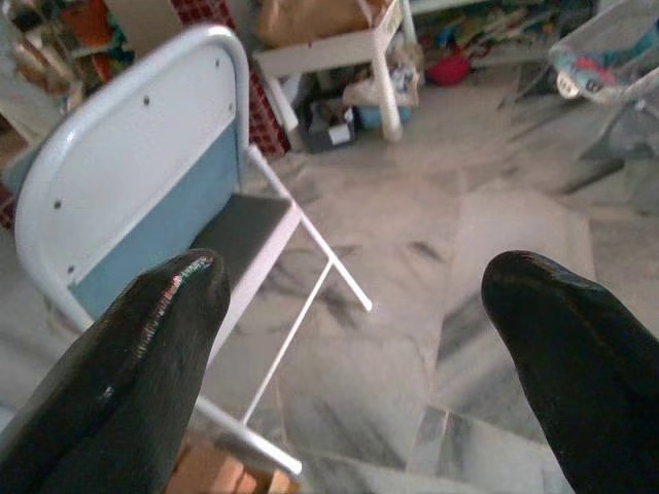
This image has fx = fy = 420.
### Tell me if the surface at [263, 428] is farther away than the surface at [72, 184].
Yep

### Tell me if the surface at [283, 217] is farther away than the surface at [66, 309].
Yep

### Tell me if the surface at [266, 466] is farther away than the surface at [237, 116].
Yep

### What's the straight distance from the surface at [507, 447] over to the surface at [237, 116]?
767 millimetres

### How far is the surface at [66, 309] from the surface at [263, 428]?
563 millimetres

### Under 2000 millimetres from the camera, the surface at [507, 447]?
Yep

